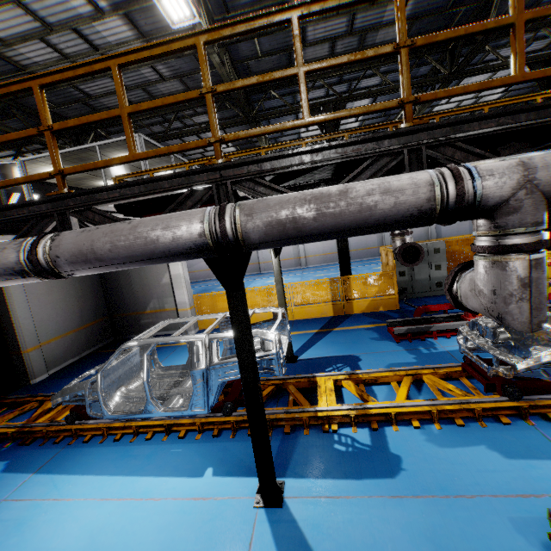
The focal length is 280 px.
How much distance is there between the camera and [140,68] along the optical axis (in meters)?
8.73

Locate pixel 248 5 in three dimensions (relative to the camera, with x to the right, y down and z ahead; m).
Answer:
(-0.69, -6.85, 6.99)

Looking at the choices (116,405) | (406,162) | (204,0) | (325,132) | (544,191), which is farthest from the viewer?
(325,132)

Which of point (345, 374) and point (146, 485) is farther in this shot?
point (345, 374)

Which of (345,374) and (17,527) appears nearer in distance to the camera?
(17,527)

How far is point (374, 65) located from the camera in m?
10.2

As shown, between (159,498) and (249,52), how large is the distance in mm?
11320

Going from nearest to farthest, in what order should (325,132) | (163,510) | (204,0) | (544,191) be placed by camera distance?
(544,191), (163,510), (204,0), (325,132)

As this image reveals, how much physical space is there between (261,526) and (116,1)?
1039 centimetres

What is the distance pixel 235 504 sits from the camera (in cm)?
359

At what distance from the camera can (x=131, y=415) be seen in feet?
16.3

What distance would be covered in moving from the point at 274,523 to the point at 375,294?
8402 mm

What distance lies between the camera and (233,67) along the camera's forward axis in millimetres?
9086

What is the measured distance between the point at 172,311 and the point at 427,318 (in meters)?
9.29

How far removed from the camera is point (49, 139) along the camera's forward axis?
3240mm

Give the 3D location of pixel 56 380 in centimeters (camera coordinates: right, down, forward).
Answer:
(-667, 321, 839)

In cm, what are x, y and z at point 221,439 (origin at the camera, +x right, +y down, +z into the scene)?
(-94, 287, 482)

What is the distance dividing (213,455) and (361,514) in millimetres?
2370

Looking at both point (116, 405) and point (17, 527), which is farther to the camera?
point (116, 405)

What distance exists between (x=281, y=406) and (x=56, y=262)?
4505 millimetres

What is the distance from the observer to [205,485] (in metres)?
3.93

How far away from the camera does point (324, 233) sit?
8.15 feet

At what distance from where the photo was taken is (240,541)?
3.13 meters
